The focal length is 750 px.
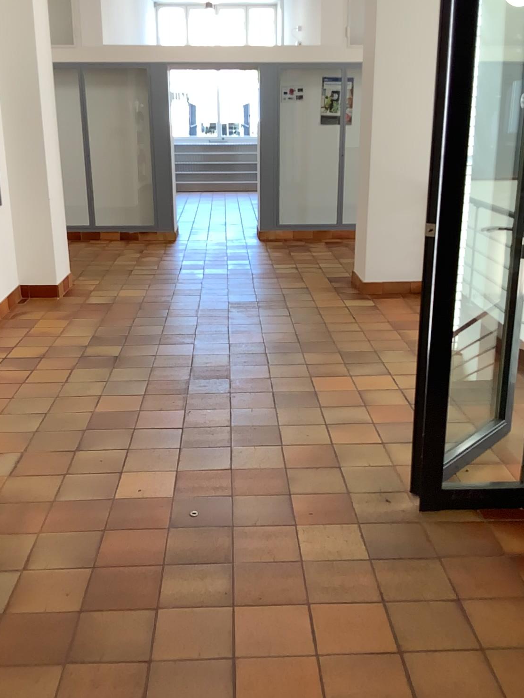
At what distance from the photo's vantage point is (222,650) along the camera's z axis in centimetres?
230

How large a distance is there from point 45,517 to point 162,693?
3.72ft

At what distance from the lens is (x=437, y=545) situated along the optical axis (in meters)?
2.85

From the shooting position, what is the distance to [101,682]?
218cm

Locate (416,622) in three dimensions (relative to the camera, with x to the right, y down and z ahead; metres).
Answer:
(0.50, 0.88, 2.43)

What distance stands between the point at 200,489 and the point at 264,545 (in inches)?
20.9

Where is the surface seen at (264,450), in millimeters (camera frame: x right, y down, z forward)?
(11, 496, 3680)

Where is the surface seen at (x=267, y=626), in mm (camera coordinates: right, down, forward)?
(19, 888, 2413)

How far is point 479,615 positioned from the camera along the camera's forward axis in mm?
2456

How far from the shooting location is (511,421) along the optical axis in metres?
3.59

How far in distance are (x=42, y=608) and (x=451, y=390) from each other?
2447 mm

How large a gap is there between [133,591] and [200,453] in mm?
1110

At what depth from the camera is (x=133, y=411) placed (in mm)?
4134

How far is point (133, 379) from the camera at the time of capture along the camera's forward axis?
4.59 metres

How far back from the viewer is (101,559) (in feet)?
9.10

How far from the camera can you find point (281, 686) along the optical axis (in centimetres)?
216
